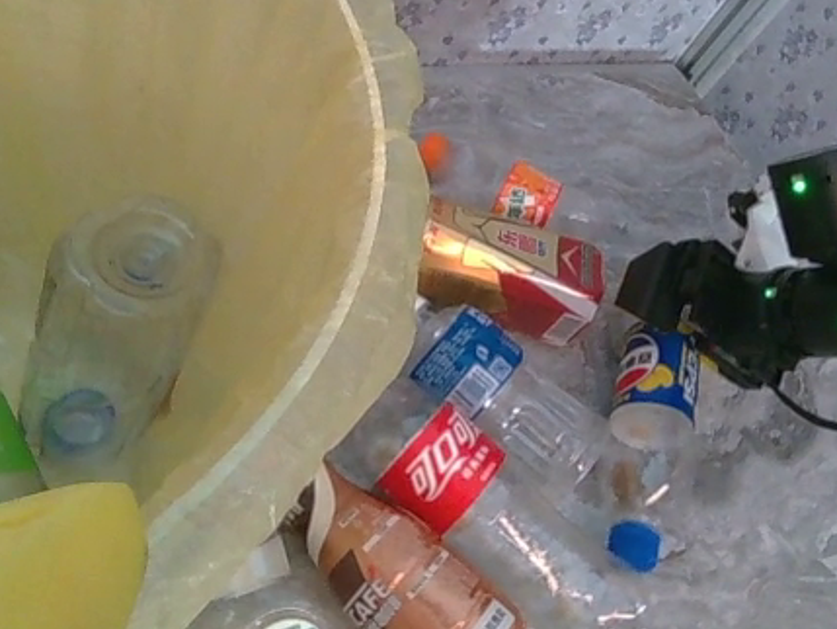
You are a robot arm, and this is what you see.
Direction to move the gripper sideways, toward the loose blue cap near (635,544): right.
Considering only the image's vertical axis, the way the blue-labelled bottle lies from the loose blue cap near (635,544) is up.
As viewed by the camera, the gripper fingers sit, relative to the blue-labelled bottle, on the left.
